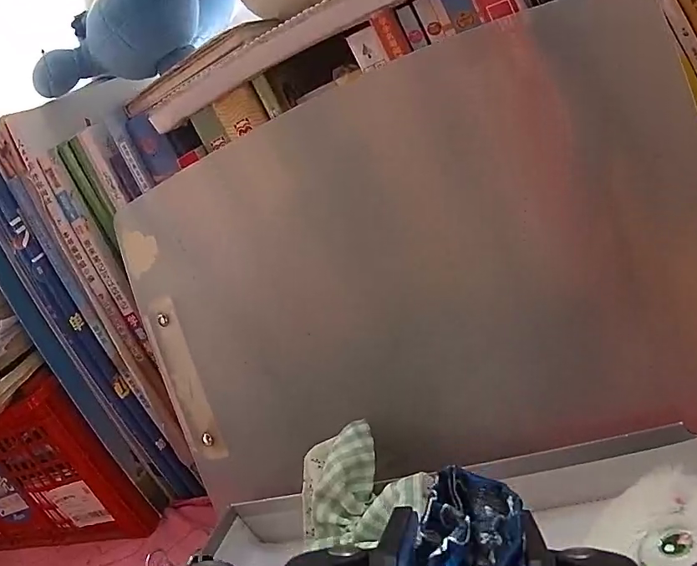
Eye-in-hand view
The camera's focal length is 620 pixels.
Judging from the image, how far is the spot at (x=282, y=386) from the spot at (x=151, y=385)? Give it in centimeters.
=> 11 centimeters
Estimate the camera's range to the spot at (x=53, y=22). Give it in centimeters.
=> 55 centimeters
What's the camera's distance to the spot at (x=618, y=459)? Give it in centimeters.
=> 24 centimeters
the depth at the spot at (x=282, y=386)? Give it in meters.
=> 0.33 meters
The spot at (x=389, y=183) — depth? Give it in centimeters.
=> 28 centimeters
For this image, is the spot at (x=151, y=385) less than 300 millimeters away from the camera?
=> no
